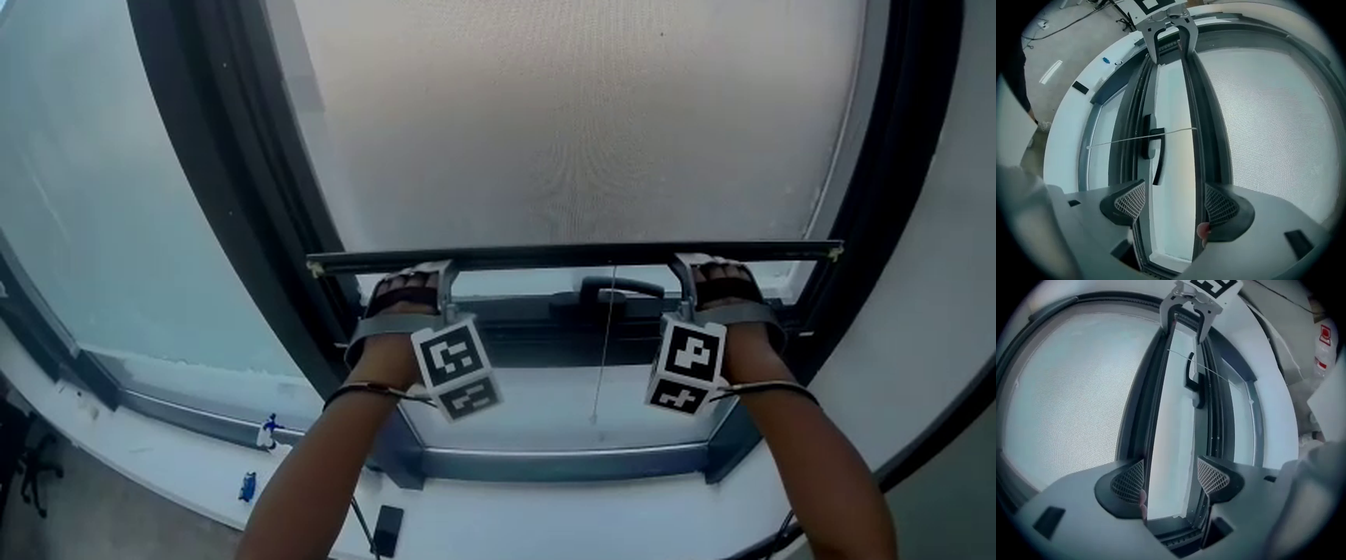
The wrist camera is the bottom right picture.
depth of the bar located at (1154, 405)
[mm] 110 mm.
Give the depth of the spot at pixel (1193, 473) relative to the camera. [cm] 18.7 cm.
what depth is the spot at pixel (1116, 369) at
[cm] 16.7 cm.
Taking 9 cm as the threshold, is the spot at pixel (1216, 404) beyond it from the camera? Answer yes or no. Yes.
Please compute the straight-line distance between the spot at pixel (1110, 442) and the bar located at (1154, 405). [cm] 12.2 cm.
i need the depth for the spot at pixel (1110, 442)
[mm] 141 mm.
